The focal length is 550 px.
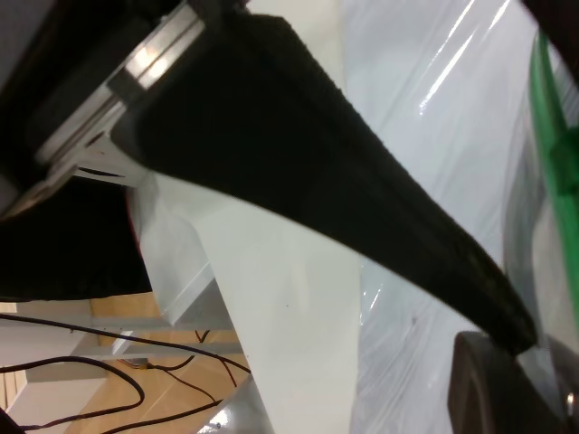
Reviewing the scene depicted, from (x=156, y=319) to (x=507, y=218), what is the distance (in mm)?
893

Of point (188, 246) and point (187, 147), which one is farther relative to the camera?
point (188, 246)

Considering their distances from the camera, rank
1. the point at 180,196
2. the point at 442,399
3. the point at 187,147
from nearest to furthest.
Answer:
the point at 187,147
the point at 442,399
the point at 180,196

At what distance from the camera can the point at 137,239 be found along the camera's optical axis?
3.797ft

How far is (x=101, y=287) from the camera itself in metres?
1.089

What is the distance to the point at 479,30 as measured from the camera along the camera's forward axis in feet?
0.952

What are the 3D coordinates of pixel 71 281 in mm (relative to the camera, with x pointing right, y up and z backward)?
(-397, -112, -1035)

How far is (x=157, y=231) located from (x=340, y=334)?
0.826m

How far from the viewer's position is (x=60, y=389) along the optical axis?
212.2cm

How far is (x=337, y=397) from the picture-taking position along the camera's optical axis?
32.9cm

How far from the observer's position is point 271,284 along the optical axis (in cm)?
38.3

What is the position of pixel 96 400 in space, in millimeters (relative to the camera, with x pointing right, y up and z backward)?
(-778, -742, -2293)

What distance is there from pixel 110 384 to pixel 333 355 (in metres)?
2.092

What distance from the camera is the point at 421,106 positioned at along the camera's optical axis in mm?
310

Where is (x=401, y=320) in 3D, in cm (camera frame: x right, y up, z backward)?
(6.4, -5.4, -30.1)

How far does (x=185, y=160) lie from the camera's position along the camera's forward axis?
0.275 feet

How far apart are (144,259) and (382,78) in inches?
34.89

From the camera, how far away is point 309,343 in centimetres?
35.0

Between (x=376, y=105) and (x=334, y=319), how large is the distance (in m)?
0.133

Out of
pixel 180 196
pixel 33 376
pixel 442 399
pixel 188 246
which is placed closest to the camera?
pixel 442 399

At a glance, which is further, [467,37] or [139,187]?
[139,187]

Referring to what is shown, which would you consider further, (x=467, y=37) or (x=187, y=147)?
(x=467, y=37)
